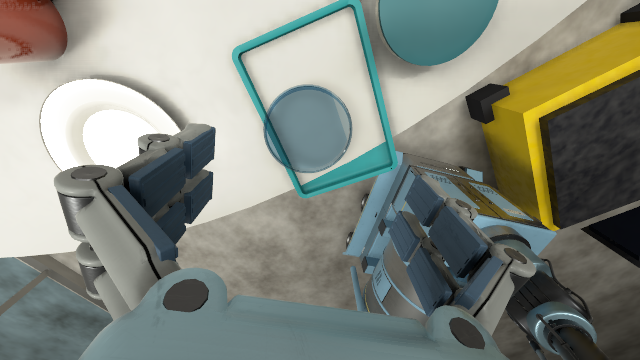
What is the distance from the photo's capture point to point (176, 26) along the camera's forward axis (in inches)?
9.92

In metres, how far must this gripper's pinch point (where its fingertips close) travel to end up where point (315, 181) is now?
0.198

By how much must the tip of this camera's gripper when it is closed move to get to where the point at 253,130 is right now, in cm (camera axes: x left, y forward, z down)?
(8.2, 15.8, -6.8)

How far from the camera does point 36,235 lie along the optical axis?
0.380m

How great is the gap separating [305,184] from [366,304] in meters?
0.990

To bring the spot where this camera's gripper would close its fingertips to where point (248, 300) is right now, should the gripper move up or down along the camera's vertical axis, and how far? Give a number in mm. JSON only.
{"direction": "down", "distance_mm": 23}

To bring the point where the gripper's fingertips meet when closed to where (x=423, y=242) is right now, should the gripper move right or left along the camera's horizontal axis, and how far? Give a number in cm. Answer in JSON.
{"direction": "right", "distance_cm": 6.3}

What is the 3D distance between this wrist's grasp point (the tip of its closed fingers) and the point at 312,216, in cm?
134.0

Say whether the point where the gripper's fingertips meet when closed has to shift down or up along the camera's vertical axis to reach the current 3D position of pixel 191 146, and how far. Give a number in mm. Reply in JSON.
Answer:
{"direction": "up", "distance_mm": 19}

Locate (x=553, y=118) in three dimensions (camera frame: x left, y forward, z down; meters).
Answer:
(-0.854, 0.863, -0.225)

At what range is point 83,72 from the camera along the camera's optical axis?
271 millimetres

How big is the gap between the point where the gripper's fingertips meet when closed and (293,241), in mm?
1480

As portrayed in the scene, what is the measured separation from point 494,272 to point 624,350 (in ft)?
13.295

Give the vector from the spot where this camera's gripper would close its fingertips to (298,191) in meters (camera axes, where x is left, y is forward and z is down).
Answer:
(0.027, 0.194, 0.013)

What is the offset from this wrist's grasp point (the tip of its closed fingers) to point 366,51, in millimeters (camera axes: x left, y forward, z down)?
(-56, 111, -145)

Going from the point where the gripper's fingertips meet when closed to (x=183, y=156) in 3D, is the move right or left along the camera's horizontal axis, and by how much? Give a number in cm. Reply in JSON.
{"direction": "left", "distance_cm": 5.3}

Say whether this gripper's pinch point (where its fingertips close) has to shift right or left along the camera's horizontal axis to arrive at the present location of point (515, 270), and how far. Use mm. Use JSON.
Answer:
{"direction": "right", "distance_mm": 75}

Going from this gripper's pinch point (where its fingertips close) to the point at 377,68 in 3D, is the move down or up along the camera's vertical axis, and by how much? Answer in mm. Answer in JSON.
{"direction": "up", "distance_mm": 134}

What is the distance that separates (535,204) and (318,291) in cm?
144.3

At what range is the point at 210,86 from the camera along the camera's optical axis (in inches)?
11.05
